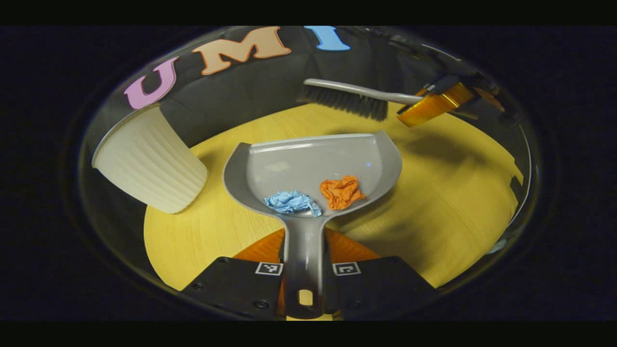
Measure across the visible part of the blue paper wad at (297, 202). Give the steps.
True size ≈ 6.5 cm
Opposite edges: (262, 200), (317, 204)
Size in pixels = √((317 − 262)² + (204 − 200)²) = 55 px
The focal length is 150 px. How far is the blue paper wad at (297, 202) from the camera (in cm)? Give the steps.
Distance from the camera = focal length × true size ÷ size in pixels = 150 × 6.5 ÷ 55 = 17.7 cm
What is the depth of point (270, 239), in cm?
11.1
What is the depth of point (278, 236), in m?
0.117
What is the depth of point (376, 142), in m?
0.196
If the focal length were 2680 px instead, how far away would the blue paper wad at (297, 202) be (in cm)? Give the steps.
Distance from the camera = focal length × true size ÷ size in pixels = 2680 × 6.5 ÷ 55 = 316.7 cm
